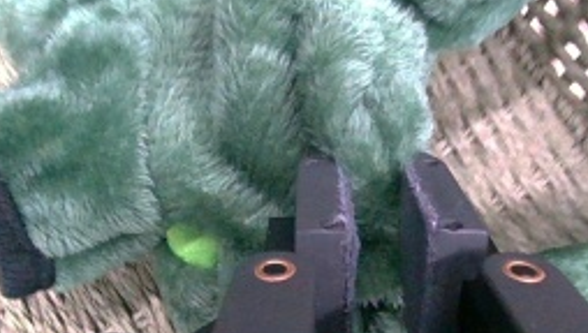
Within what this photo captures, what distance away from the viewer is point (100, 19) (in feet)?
0.371

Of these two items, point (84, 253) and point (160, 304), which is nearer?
point (84, 253)

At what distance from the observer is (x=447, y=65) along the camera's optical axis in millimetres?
175

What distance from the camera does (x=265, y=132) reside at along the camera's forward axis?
0.101 metres

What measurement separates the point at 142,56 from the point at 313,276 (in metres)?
0.066

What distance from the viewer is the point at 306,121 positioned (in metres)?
0.100

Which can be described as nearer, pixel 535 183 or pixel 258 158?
pixel 258 158

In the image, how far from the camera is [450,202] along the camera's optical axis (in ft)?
0.270

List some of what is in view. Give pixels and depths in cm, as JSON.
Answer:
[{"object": "green garment", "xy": [216, 56], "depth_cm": 11.0}]

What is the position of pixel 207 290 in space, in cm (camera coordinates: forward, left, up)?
(12.5, 2.1, -3.0)

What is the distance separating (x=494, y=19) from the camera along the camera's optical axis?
125 mm

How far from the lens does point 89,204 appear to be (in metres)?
0.109

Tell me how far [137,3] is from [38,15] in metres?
0.032

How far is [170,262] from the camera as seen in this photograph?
131 millimetres

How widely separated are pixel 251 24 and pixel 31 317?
0.116 metres

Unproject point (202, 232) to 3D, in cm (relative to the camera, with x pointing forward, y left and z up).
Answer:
(11.5, 2.0, -1.5)

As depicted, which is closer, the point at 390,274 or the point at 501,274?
the point at 501,274

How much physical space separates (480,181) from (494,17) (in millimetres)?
61
